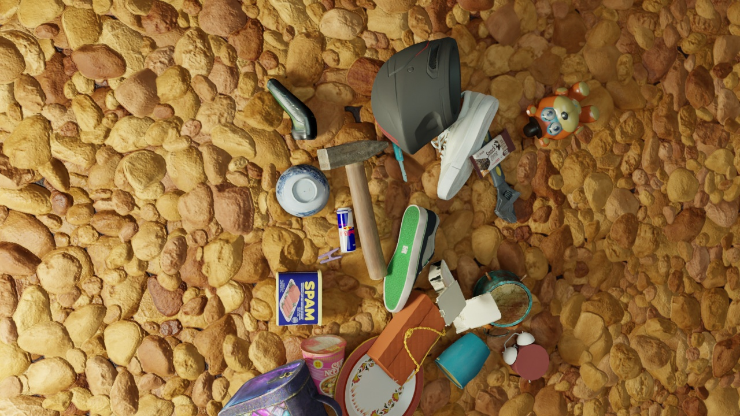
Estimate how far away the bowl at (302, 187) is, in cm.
110.5
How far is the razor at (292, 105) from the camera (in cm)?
109.5
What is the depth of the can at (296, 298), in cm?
110.7
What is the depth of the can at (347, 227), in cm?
113.3
